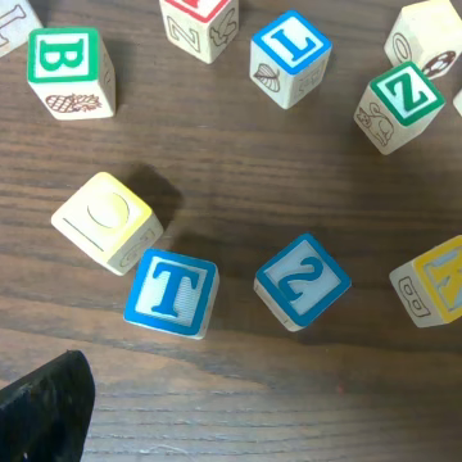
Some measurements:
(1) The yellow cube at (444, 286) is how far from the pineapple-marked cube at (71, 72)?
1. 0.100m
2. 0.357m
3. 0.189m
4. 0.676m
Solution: 3. 0.189m
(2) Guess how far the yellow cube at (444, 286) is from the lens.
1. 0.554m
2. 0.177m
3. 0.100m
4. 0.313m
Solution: 2. 0.177m
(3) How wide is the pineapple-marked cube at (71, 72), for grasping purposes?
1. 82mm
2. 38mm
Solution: 2. 38mm
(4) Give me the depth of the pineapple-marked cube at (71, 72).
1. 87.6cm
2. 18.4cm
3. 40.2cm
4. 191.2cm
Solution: 2. 18.4cm
